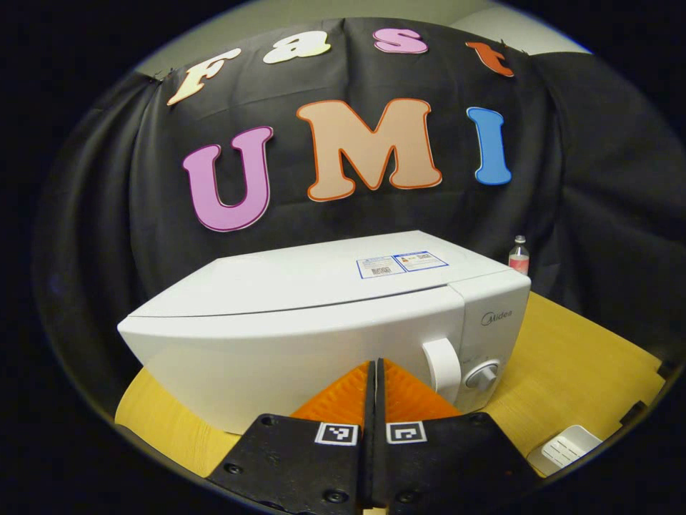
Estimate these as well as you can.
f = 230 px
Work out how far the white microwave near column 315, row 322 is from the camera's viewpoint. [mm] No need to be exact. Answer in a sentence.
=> Along the camera's viewing axis, the white microwave near column 315, row 322 is 130 millimetres out.
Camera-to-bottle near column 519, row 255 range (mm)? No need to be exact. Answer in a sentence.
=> In this image, the depth of the bottle near column 519, row 255 is roughly 428 millimetres.
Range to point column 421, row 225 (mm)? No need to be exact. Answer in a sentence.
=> The camera is separated from point column 421, row 225 by 547 millimetres.
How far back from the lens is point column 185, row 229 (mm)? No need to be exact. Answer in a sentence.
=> The range from the camera to point column 185, row 229 is 562 millimetres.
